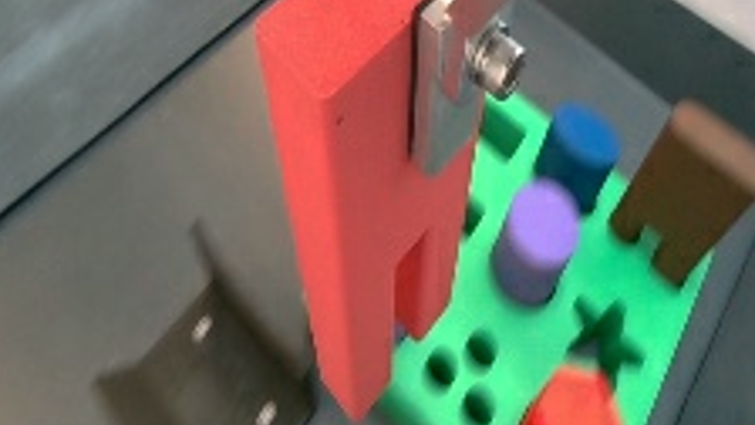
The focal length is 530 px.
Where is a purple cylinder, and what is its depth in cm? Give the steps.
Position in the image: (537, 237)
Edge pixels: (505, 230), (567, 255)
Size in the image = sqrt((567 - 505)^2 + (255 - 230)^2) = 67 px
True size: about 4.3 cm
Distance = focal length * true size / size in the image = 530 * 4.3 / 67 = 34.0 cm
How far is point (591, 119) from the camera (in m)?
0.40
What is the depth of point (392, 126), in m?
0.14
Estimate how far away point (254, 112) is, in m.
0.52
